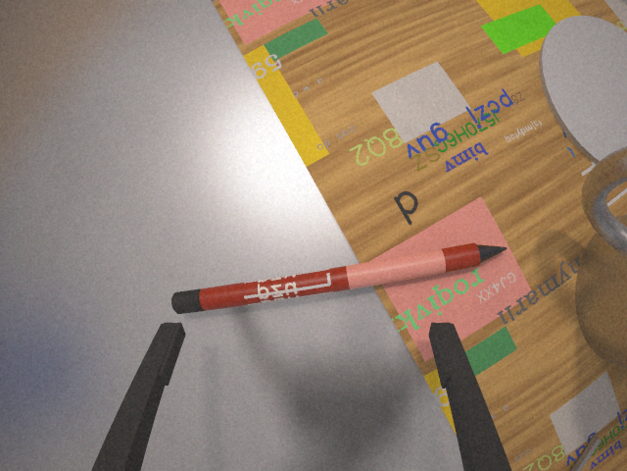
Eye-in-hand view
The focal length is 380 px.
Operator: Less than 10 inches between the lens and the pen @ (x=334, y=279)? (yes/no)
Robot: Yes.
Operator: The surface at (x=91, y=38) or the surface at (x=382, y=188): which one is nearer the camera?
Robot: surface at (x=382, y=188)
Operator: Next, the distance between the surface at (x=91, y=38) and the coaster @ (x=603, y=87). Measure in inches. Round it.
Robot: 12
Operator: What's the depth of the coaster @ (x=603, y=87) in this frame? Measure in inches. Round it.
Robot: 5
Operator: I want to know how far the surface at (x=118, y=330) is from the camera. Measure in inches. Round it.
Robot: 7
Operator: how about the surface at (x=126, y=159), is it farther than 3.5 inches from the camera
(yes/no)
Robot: Yes.
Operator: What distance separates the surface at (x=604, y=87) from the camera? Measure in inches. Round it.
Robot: 5
